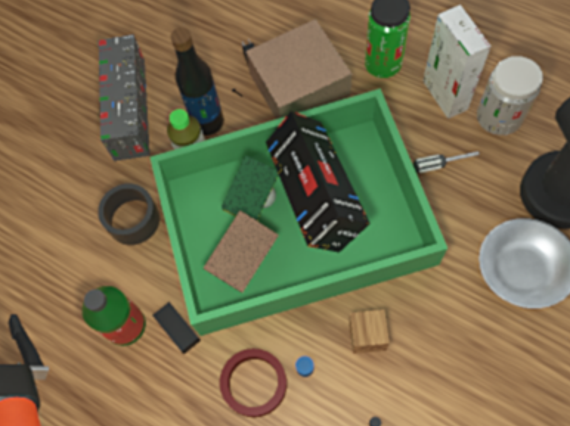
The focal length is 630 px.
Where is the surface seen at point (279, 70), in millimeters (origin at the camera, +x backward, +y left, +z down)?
(-1116, 10, -247)

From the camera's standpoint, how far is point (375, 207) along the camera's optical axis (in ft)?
3.499

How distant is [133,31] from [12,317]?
676mm

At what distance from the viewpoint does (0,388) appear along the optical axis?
674mm

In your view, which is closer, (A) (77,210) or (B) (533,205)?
(B) (533,205)

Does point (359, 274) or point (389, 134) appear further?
point (389, 134)

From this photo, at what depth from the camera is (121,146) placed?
1.100 metres

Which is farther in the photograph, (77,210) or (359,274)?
(77,210)

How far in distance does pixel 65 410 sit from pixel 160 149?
1.570 ft

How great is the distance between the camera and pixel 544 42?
46.59 inches

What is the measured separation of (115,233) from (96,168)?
0.170 m

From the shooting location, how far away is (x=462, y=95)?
1078mm

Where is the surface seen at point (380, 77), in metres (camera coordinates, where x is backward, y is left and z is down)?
(-1.167, -0.171, -0.243)

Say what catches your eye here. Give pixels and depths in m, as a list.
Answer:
- jar [387,34]: 1.063 m
- box [241,251]: 0.957 m

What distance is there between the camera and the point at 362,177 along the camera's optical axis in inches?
42.95

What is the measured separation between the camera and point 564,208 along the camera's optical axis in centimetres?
101.0

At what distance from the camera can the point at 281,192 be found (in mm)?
1089

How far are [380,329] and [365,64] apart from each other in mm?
503
